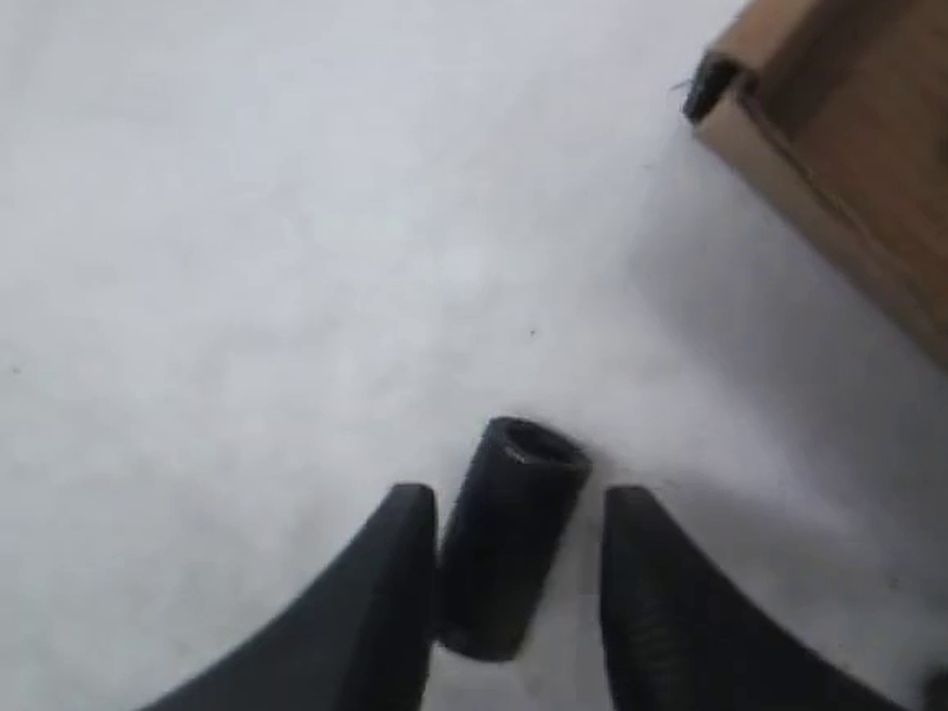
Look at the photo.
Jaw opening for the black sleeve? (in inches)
0.7 inches wide.
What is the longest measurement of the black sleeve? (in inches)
It's 1.4 inches long.
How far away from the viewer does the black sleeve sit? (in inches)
Depth: 4.7 inches.
